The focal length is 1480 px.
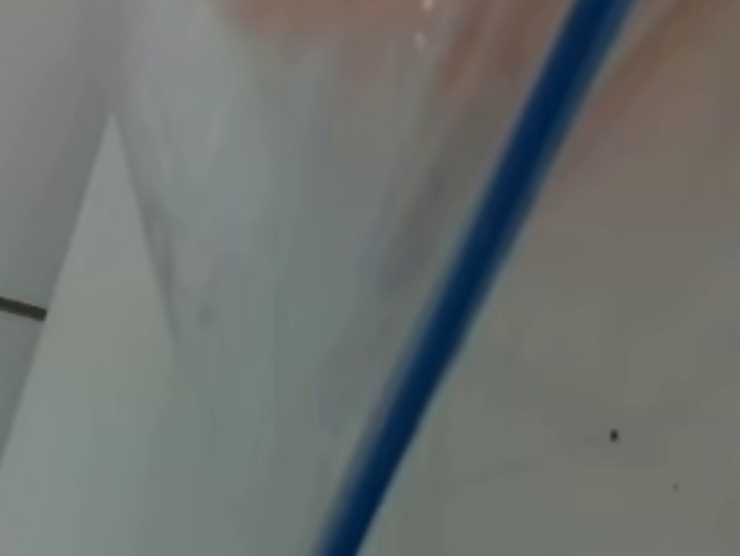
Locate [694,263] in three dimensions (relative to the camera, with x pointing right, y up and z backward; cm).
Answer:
(4.9, 0.2, -23.2)

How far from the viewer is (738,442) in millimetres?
217

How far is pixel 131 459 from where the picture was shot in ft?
1.16

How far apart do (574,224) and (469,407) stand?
0.04 m

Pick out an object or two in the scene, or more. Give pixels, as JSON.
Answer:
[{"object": "blue strip", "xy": [474, 268]}]

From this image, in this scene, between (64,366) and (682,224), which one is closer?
(682,224)

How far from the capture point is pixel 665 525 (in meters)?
0.22

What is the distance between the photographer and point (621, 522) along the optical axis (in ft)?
0.75

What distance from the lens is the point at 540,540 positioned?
242 mm

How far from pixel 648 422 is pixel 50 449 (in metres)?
0.21

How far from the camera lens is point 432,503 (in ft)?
0.87

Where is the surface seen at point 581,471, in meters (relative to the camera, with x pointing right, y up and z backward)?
(0.034, -0.031, -0.239)

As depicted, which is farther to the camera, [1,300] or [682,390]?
[1,300]

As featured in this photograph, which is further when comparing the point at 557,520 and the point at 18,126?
the point at 18,126

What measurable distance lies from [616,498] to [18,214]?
1.008 feet

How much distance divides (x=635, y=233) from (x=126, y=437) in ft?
0.53

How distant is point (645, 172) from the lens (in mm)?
245

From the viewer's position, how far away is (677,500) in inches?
8.76
